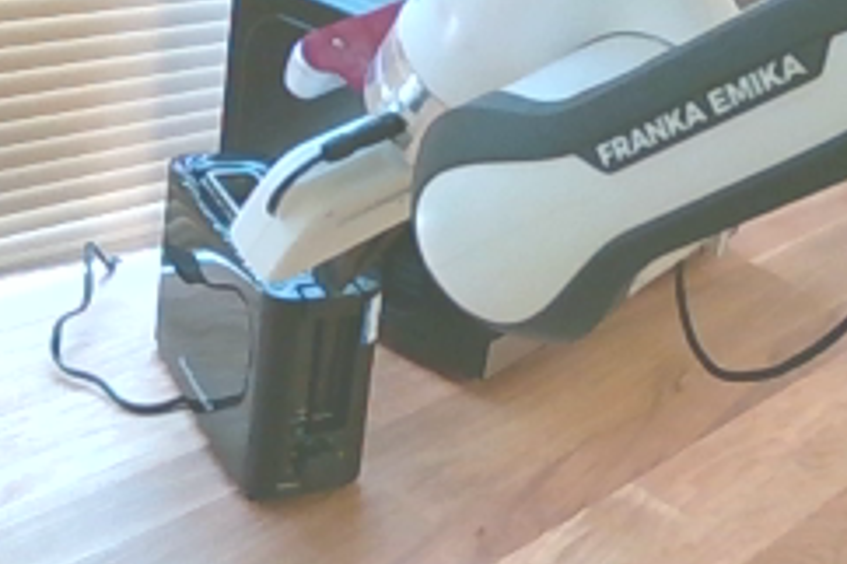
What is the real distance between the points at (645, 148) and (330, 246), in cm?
26.2
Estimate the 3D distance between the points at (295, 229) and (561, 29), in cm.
15.8
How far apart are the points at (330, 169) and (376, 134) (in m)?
0.026
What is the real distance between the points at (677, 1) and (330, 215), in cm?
19.3
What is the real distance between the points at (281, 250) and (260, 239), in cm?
1.3
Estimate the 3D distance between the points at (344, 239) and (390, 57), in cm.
10.4
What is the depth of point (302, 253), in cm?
67.5
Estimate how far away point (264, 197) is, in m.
0.652
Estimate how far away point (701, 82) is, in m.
0.447
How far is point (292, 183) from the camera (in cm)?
62.9
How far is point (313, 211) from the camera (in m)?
0.638
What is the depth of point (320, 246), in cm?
68.3
